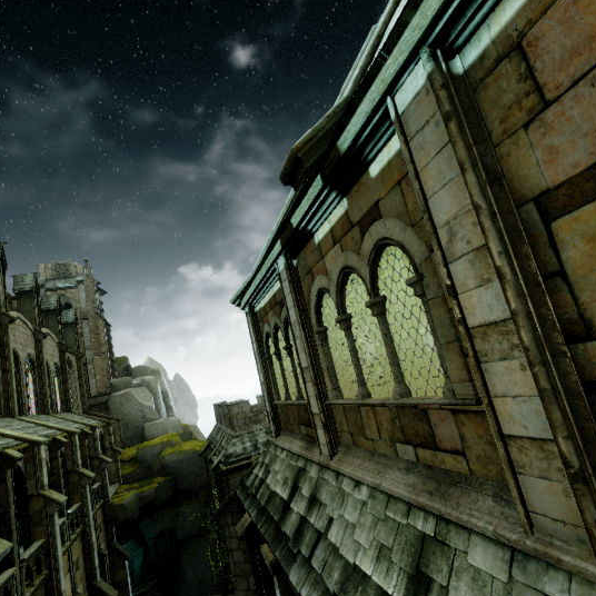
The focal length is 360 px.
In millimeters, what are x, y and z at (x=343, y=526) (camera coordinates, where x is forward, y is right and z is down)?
(4851, 632, 3181)

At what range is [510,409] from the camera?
2.67 metres

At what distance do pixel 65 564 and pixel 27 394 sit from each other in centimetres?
1206

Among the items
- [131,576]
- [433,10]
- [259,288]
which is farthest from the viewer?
[131,576]

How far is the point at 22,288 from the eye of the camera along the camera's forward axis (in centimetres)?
2800

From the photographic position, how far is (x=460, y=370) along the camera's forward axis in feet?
10.7

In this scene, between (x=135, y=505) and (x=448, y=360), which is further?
(x=135, y=505)

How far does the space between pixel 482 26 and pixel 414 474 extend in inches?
169

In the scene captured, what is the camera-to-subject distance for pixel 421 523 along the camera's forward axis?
11.8 ft

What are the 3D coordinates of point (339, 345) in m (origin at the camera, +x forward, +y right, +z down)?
(6.20, 0.74, 0.84)

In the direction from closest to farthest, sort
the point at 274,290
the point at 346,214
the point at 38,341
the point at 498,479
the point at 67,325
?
the point at 498,479 < the point at 346,214 < the point at 274,290 < the point at 38,341 < the point at 67,325

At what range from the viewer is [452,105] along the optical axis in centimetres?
283

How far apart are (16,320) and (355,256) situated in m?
28.7

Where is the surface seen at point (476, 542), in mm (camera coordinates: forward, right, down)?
(2960, 1522, 2080)

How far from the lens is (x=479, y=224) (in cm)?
267

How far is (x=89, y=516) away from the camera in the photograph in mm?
20790

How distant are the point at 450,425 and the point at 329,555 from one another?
9.16 ft

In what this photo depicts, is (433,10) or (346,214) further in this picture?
(346,214)

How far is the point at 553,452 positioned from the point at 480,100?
2.60 m

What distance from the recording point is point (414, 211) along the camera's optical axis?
11.8 feet

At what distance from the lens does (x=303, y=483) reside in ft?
22.0

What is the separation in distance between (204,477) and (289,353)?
1204 inches

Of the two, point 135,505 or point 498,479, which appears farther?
point 135,505
